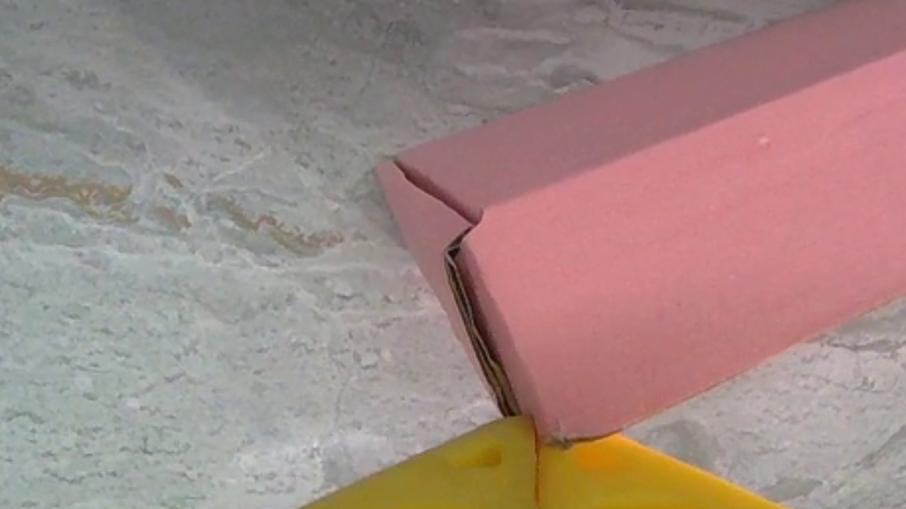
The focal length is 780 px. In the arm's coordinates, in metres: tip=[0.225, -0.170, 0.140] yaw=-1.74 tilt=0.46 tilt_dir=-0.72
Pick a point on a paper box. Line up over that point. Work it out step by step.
Paper box: at (626, 298)
Spot straight below the gripper: (415, 273)
Error right in the picture: about 0.014 m
Error up in the picture: about 0.018 m, ignoring height (the point only appears below the landing spot because of the viewpoint)
Picture right, in the arm's axes = (cos(yaw), sin(yaw)) = (cos(-1.74), sin(-1.74)) = (-0.168, -0.986)
Picture up, in the arm's axes = (-sin(yaw), cos(yaw)) = (0.986, -0.168)
Move = error right * picture right + error up * picture up = 0.014 * (-0.168, -0.986) + 0.018 * (0.986, -0.168) = (0.015, -0.017) m
New position = tip + move = (0.225, -0.170) + (0.015, -0.017) = (0.240, -0.187) m
Distance to move = sqrt(0.015^2 + (-0.017)^2) = 0.023 m
Lined up before moving (within 0.02 m)? 0.023 >= 0.02, so no
